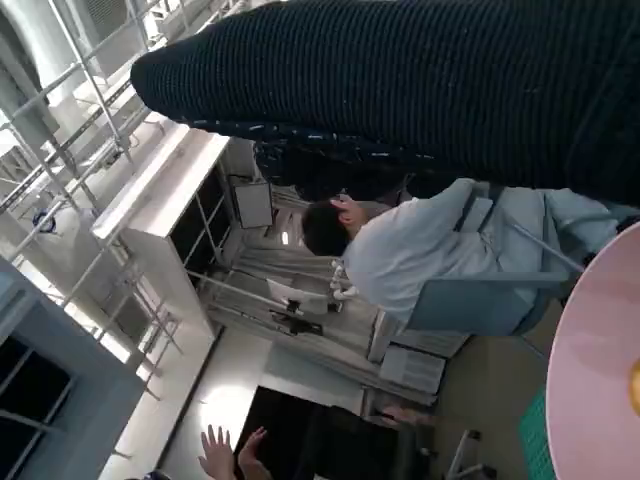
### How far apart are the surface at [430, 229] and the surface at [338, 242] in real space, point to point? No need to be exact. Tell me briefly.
~1 ft

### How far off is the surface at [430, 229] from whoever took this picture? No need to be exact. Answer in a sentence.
It's about 4 ft away.

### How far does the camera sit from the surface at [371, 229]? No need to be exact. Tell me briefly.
Depth: 4 ft.

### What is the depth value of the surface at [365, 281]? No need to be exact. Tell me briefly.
About 4 ft from the camera.

